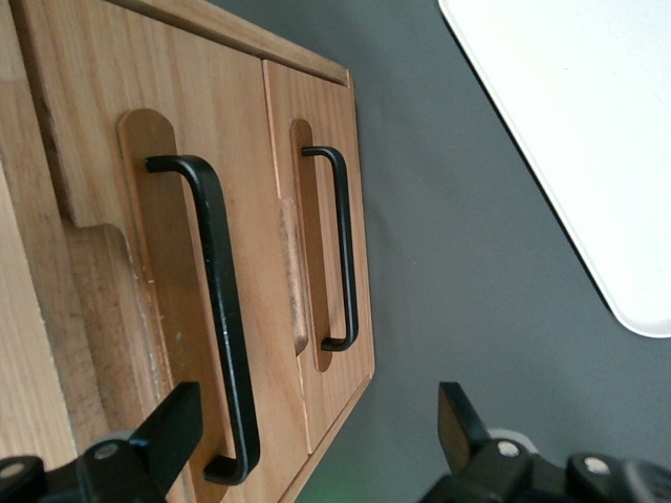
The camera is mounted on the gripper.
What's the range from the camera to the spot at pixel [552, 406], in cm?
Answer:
41.4 centimeters.
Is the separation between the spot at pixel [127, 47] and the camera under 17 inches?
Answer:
Yes.
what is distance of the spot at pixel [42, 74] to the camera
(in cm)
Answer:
Close to 14.5 centimeters.
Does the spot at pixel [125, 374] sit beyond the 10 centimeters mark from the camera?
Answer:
Yes.
